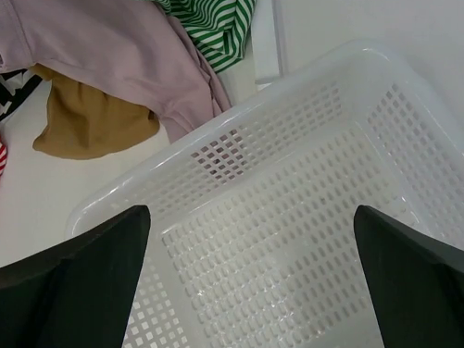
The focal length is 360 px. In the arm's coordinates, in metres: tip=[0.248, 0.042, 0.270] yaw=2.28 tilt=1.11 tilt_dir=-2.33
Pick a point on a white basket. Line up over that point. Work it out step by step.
White basket: at (252, 295)
Spot straight below the gripper: (303, 237)
Error right in the picture ≈ -0.057 m
Error up in the picture ≈ -0.060 m
Picture right, in the arm's axes = (cos(yaw), sin(yaw)) = (cos(2.28), sin(2.28)) = (-0.651, 0.759)
Picture up, in the arm's axes = (-sin(yaw), cos(yaw)) = (-0.759, -0.651)
Move = error right · picture right + error up · picture up = -0.057 · (-0.651, 0.759) + (-0.060) · (-0.759, -0.651) = (0.083, -0.004) m
Target = tip + move = (0.248, 0.042) + (0.083, -0.004) = (0.331, 0.038) m
Length of the move = √(0.083² + (-0.004)²) = 0.083 m
Lined up to begin with (within 0.02 m)? 0.083 ≥ 0.02, so no
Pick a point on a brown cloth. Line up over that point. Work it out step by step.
Brown cloth: at (91, 124)
Spot straight below the gripper: (303, 237)
Error right in the picture ≈ -0.250 m
Error up in the picture ≈ 0.138 m
Picture right, in the arm's axes = (cos(yaw), sin(yaw)) = (cos(2.28), sin(2.28)) = (-0.651, 0.759)
Picture up, in the arm's axes = (-sin(yaw), cos(yaw)) = (-0.759, -0.651)
Move = error right · picture right + error up · picture up = -0.250 · (-0.651, 0.759) + 0.138 · (-0.759, -0.651) = (0.058, -0.280) m
Target = tip + move = (0.248, 0.042) + (0.058, -0.280) = (0.306, -0.238) m
Length of the move = √(0.058² + (-0.280)²) = 0.286 m
Lined up to begin with (within 0.02 m)? 0.286 ≥ 0.02, so no
